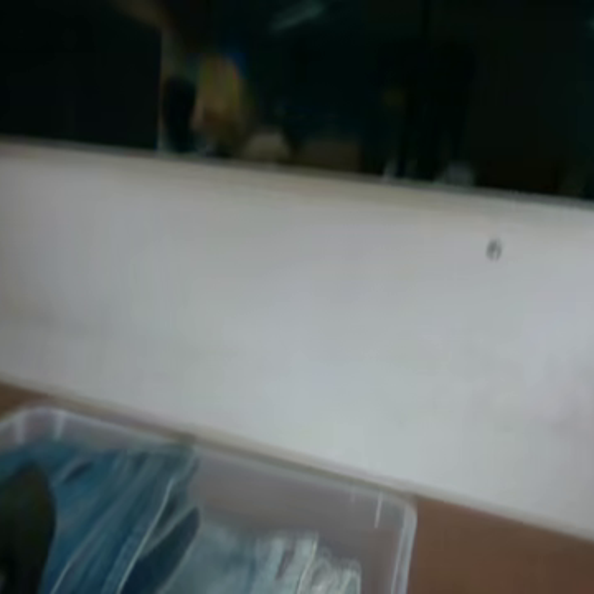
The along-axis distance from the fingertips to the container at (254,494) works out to 29.7 centimetres.
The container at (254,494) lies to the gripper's left.
